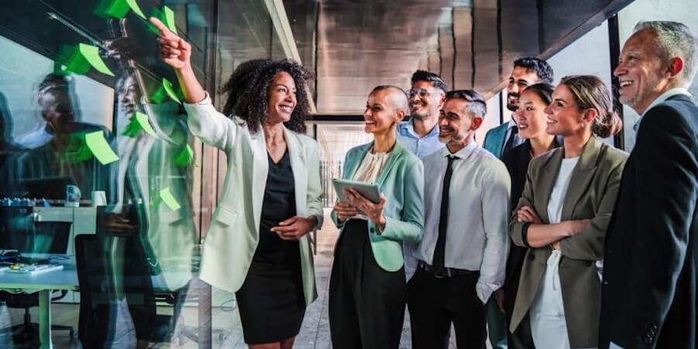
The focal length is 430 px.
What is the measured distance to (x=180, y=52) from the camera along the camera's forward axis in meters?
1.39

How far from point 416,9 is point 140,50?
284 cm

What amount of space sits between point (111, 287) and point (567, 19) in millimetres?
4421

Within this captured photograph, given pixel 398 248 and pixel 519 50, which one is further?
pixel 519 50

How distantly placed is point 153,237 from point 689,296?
2.48 m

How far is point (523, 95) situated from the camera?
195cm

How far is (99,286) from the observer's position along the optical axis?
2.13 meters

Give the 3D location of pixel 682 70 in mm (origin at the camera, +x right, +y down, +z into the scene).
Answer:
(906, -282, 1180)

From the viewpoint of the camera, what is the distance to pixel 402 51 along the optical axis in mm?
5648

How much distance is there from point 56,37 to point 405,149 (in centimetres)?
123

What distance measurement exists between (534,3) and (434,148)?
98.2 inches

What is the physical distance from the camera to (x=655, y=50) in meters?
1.21

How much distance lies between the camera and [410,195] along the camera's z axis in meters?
1.66

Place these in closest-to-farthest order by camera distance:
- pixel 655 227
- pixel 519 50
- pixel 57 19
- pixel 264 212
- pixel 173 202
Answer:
pixel 655 227, pixel 57 19, pixel 264 212, pixel 173 202, pixel 519 50

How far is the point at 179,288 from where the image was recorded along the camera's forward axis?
9.71 feet

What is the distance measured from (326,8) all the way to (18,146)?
331cm

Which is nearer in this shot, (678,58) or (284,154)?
(678,58)

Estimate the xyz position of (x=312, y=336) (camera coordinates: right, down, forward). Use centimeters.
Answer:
(-31, 136, 366)

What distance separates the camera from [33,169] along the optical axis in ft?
4.22

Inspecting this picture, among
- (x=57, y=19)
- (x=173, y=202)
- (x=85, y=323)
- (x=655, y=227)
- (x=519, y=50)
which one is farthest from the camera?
(x=519, y=50)

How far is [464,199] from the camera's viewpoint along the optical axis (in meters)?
1.70

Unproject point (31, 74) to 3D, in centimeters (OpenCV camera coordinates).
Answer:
(-90, -28, 123)

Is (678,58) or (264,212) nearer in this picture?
(678,58)
